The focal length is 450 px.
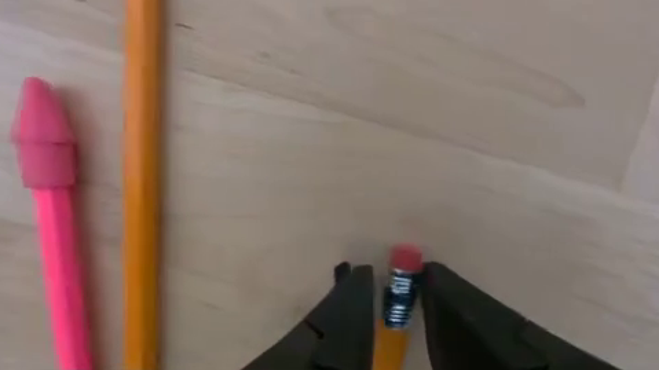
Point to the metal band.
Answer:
[395, 299]

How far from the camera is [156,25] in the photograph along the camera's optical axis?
0.097m

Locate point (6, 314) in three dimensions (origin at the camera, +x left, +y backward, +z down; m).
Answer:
(0.077, -0.108, 0.031)

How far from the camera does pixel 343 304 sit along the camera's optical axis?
3.11 inches

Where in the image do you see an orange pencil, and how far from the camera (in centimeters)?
[387, 355], 9.8 centimeters

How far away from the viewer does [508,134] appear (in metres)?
0.098

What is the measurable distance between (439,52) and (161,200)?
7.0 cm

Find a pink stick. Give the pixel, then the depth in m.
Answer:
(54, 244), 0.101 m

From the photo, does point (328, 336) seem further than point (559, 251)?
No

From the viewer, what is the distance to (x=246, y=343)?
106 millimetres

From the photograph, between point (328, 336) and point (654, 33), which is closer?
point (328, 336)

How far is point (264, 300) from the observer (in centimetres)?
10.4

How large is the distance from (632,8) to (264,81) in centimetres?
8.1

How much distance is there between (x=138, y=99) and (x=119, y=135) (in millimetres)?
11

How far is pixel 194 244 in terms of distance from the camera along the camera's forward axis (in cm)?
10.4

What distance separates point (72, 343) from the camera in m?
0.104

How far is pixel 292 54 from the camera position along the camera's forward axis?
98mm

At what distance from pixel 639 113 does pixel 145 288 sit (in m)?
0.117

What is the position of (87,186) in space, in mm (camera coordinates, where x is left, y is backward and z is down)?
(55, -104, 0)
